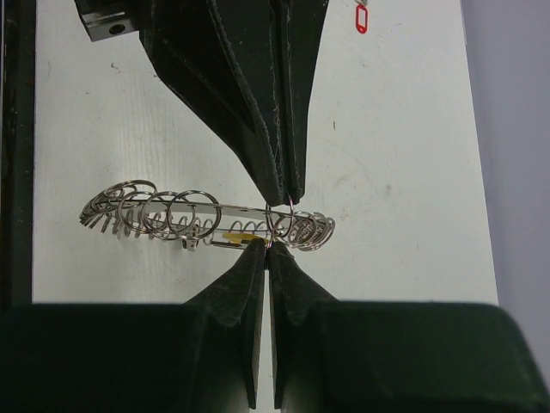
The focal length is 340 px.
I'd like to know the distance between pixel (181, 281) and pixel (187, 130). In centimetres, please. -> 16.1
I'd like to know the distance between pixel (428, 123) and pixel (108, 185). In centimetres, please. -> 50.7
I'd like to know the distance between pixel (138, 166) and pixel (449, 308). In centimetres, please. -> 34.5
